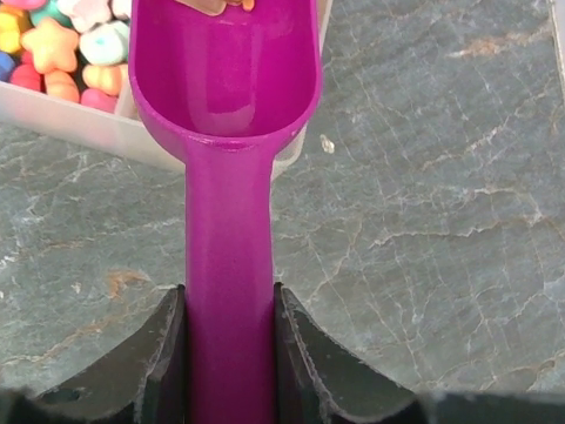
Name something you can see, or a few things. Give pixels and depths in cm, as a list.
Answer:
- magenta scoop (227,87): 17.5 cm

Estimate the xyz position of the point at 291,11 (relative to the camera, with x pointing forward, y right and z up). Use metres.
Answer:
(0.172, 0.003, 0.066)

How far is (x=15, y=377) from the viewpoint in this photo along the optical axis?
8.42 inches

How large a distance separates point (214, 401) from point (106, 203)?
0.492 ft

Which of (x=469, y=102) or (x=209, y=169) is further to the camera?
(x=469, y=102)

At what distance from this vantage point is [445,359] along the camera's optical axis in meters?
0.268

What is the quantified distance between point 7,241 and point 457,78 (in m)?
0.253

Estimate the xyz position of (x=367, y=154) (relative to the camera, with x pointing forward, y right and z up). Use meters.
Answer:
(0.276, 0.044, 0.030)

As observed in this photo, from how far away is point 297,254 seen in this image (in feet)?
0.844

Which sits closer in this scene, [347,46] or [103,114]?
[103,114]

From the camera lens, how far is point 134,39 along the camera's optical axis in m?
0.153

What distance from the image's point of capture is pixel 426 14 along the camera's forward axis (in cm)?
30.1

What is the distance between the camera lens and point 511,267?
287 mm

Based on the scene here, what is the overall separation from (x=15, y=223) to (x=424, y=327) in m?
0.209

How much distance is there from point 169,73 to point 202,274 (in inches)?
2.98

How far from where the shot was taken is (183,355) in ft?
0.360

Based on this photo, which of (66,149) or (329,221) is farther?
(329,221)

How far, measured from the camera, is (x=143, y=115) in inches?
5.66
